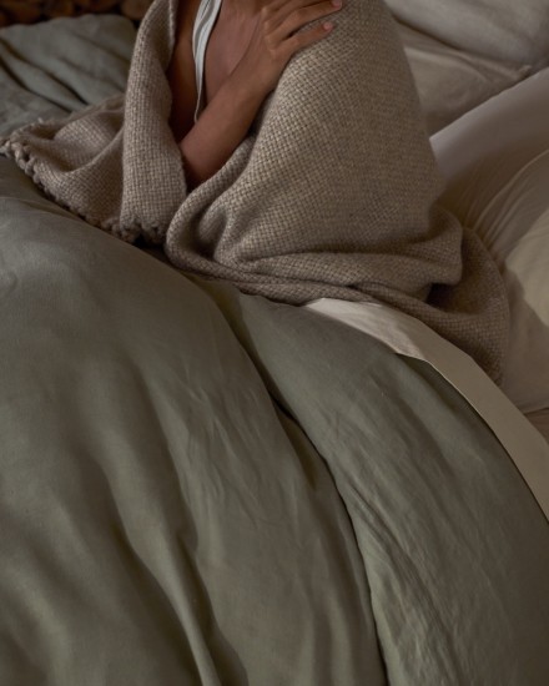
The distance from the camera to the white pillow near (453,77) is 2.7 m.
